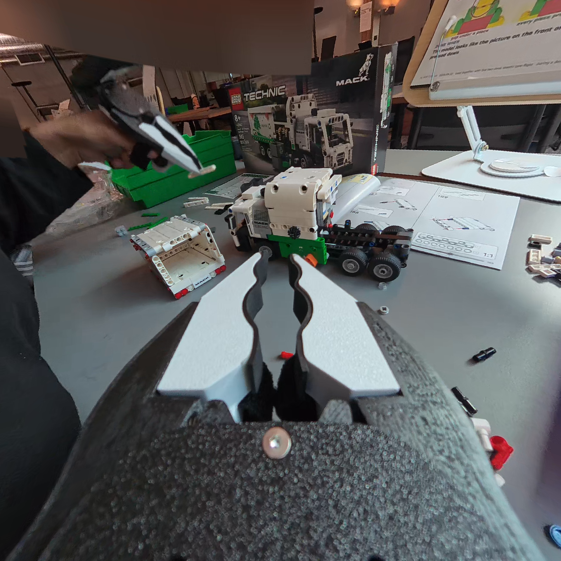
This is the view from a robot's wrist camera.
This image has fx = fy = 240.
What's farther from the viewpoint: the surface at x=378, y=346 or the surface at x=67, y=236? surface at x=67, y=236
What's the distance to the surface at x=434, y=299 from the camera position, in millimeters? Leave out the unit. 218
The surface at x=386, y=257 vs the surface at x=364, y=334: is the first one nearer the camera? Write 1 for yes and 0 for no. 0
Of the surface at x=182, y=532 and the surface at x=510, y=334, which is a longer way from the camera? surface at x=510, y=334
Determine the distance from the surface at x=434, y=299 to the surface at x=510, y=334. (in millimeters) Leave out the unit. 56
